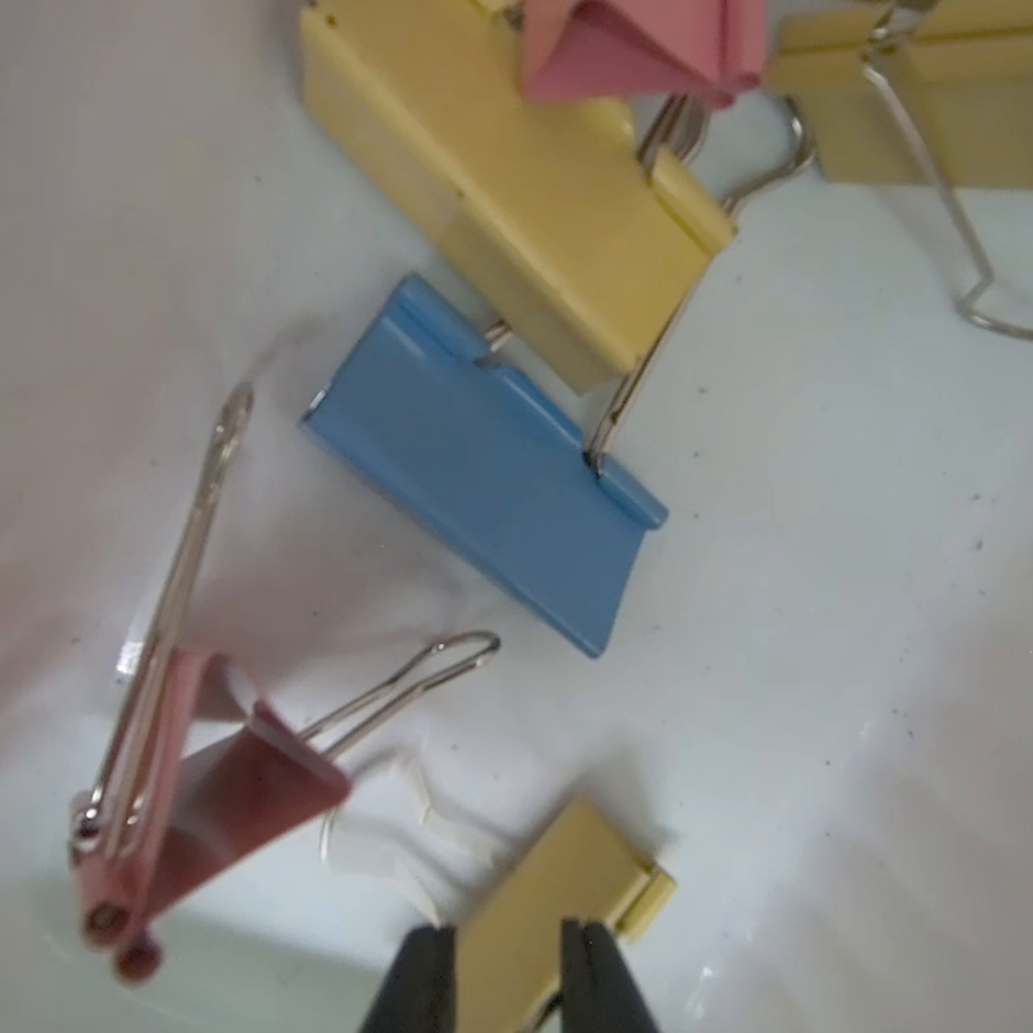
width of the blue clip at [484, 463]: 26 mm
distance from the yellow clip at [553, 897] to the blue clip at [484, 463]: 76 mm
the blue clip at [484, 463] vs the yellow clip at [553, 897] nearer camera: the blue clip
